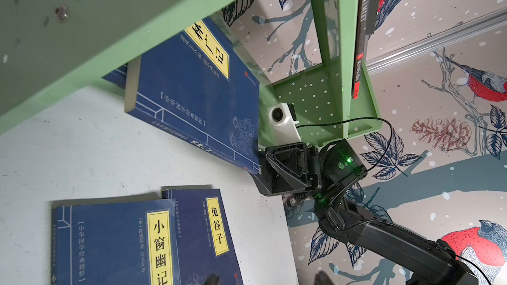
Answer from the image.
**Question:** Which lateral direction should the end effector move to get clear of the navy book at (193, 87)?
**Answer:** right

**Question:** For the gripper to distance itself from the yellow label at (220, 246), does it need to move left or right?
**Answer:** right

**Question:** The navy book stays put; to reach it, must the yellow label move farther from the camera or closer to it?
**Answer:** closer

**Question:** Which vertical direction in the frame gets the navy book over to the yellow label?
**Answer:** down

